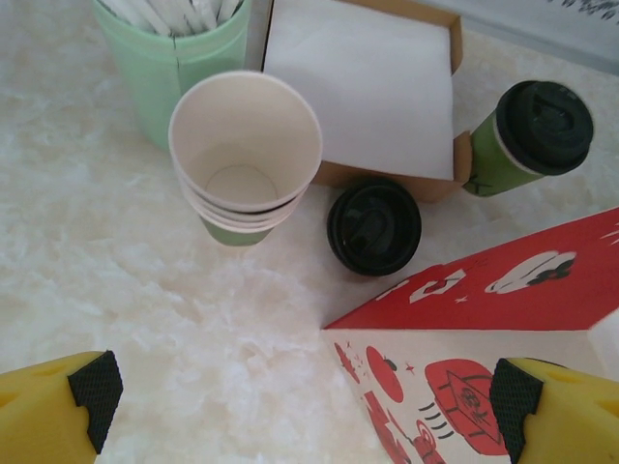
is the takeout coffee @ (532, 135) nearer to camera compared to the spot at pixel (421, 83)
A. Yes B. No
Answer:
A
